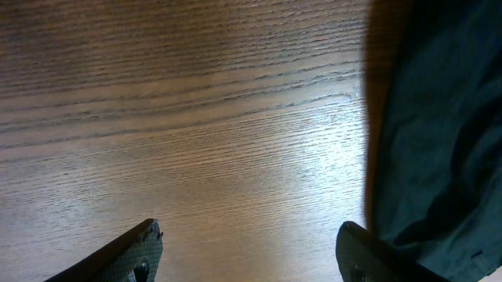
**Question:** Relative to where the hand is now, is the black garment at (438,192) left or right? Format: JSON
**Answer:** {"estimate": "right"}

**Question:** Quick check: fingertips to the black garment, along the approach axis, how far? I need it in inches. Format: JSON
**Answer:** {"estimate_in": 2.7}

